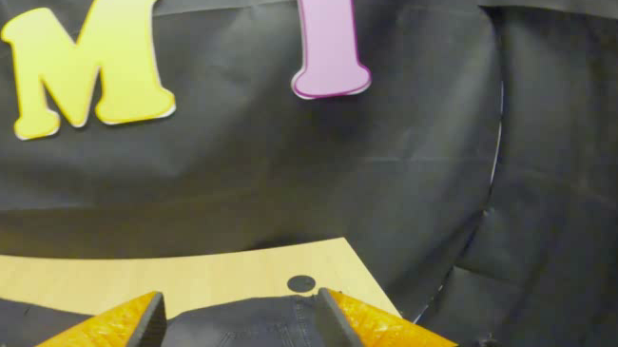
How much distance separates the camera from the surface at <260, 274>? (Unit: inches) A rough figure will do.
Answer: 22in
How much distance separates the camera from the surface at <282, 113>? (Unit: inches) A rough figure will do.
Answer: 22in
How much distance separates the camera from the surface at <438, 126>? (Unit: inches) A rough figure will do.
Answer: 26in
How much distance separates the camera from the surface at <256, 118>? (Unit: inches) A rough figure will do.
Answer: 22in
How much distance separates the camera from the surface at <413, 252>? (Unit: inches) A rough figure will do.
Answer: 29in
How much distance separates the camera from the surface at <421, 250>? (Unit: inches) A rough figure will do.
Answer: 29in
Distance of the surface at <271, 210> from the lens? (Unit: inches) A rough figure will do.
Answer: 25in
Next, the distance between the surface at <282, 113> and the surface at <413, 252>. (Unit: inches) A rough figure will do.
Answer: 20in
